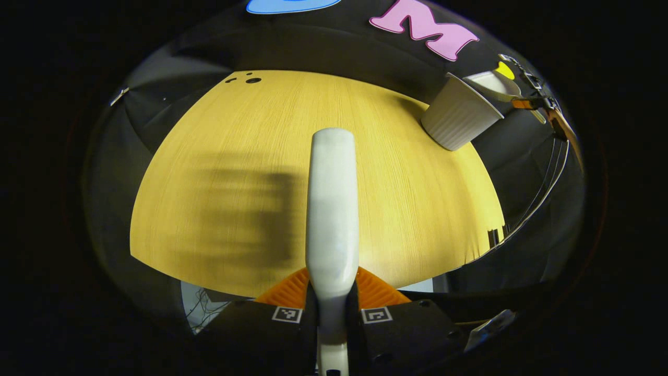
The scene depth at the pale broom handle located at (332, 209) is 0.106 m.
Of the spot at pixel (394, 112) and the spot at pixel (456, 250), the more distant from the viewpoint is the spot at pixel (394, 112).
Out of the spot at pixel (287, 183) and the bin located at (458, 118), the one further from the camera is the bin located at (458, 118).
The nearer to the camera, of the yellow desktop located at (407, 183) and the spot at pixel (333, 103), is the yellow desktop located at (407, 183).
The range from the camera to the spot at pixel (410, 114) is 0.480 m.
